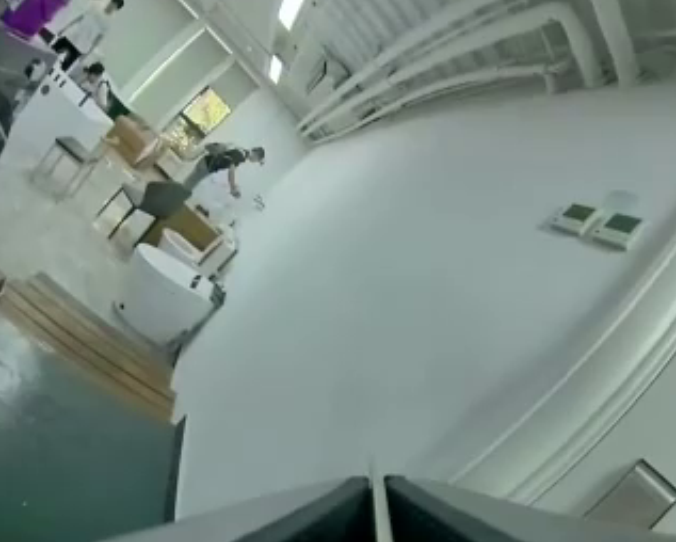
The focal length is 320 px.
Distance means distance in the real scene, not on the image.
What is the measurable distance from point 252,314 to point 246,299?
30.0 cm

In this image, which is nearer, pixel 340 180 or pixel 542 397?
pixel 542 397

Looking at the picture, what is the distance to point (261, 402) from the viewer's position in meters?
0.97

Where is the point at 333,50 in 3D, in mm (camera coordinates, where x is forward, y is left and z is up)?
(3212, 82, 2378)

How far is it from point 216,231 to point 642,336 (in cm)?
321.5

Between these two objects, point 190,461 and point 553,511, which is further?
point 190,461

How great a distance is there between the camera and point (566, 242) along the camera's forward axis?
593 millimetres

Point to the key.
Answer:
(378, 534)

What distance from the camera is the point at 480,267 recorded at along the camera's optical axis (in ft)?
2.38

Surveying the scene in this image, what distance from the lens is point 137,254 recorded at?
6.506 ft

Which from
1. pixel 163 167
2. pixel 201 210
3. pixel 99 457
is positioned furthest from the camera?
pixel 163 167

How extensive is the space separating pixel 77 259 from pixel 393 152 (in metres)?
2.36

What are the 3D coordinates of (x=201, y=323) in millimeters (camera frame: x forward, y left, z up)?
(2254, 999, -361)

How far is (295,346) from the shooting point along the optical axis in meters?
1.07

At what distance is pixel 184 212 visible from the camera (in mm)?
2980

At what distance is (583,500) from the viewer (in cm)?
26.9

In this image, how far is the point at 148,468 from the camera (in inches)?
40.53

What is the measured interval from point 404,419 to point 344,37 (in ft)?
11.27
